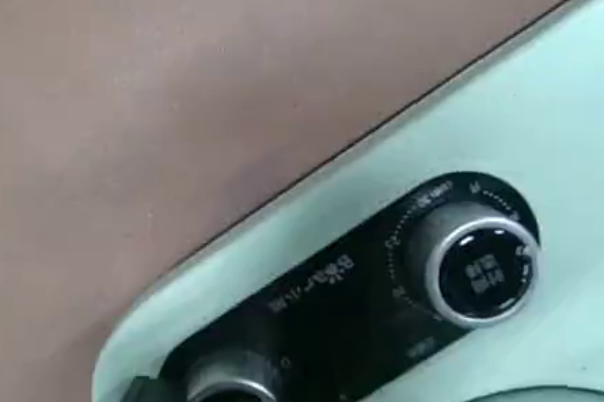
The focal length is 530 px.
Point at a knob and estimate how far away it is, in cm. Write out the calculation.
Pixel: (473, 257)
Edge pixels: (409, 234), (528, 293)
Size in pixels = sqrt((528 - 409)^2 + (293 - 234)^2) = 133 px
True size ≈ 3.6 cm
Distance = focal length * true size / size in pixels = 530 * 3.6 / 133 = 14.3 cm
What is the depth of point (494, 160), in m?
0.15
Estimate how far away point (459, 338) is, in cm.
16.8
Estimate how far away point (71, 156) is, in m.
0.21
